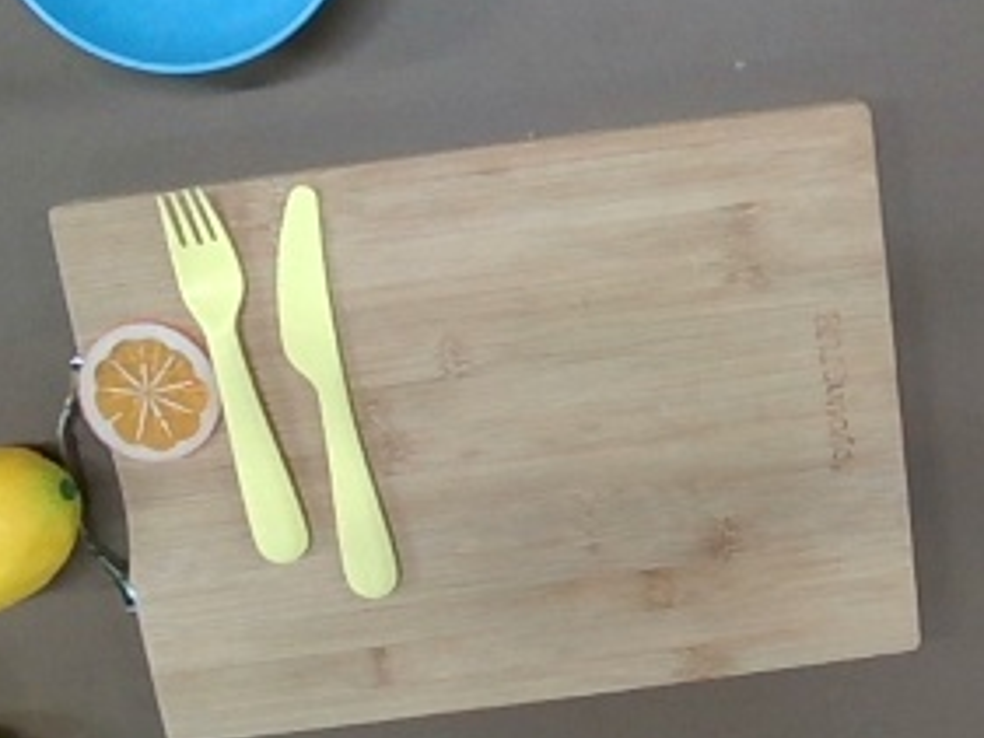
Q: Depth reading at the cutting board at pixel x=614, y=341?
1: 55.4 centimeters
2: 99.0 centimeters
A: 1
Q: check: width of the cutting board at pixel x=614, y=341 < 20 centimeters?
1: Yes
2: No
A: 2
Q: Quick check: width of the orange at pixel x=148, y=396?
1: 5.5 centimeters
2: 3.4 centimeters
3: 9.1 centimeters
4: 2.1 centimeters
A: 1
